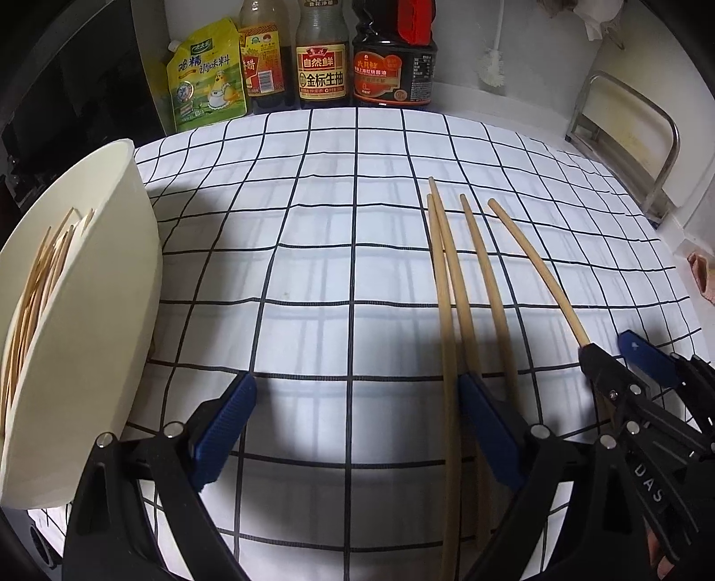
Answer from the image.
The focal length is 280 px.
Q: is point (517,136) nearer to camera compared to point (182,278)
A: no
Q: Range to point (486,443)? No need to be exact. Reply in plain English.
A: Approximately 8 centimetres.
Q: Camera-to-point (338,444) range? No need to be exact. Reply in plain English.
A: Looks like 10 centimetres.
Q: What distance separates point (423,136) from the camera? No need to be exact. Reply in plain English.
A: Approximately 23 centimetres.
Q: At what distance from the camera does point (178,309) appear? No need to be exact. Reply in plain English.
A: 14 centimetres.
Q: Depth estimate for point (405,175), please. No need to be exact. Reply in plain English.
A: Roughly 20 centimetres from the viewpoint.
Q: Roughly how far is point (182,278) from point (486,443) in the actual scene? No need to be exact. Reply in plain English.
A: It comes to 18 centimetres.
